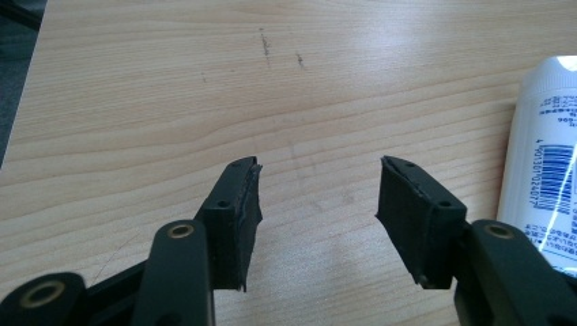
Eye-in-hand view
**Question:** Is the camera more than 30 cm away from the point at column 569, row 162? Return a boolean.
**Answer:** False

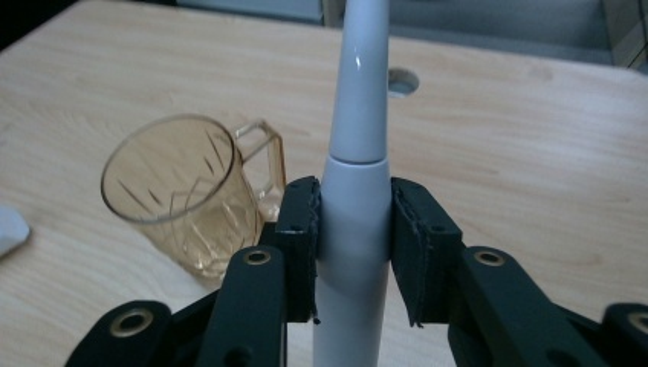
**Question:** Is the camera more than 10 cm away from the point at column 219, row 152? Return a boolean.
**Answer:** True

